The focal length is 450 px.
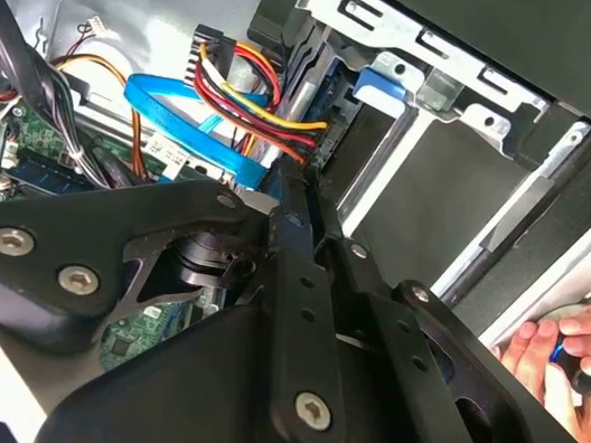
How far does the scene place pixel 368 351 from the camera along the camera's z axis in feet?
0.298

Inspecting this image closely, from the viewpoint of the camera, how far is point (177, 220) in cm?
9.5

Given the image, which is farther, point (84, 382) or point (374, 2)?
point (374, 2)

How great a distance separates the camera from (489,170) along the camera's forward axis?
0.191 meters

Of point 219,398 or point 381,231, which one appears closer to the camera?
point 219,398

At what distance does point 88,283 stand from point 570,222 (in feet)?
0.489

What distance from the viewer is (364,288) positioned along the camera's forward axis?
111 millimetres

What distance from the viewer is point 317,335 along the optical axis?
0.078 meters

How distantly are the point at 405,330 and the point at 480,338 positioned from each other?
99 mm

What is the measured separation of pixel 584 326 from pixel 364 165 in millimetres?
313

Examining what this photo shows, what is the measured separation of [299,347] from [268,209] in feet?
0.194

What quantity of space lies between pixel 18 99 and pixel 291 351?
276mm

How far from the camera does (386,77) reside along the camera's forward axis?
5.58 inches

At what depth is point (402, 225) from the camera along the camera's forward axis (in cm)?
26.0

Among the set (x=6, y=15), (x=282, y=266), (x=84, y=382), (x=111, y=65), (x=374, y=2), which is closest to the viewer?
(x=84, y=382)

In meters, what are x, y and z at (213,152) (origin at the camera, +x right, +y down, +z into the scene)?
(-0.031, -0.026, 0.164)

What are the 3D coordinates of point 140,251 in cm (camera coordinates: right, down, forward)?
(-3.1, 0.6, 8.8)

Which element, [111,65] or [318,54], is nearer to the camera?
[318,54]

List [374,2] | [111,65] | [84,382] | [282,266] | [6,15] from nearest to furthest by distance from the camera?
1. [84,382]
2. [282,266]
3. [374,2]
4. [6,15]
5. [111,65]

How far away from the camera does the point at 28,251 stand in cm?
6.7

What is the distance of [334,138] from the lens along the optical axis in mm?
156

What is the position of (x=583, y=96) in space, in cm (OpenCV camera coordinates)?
(8.3, -3.6, 13.2)

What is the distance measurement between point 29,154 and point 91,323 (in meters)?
0.281
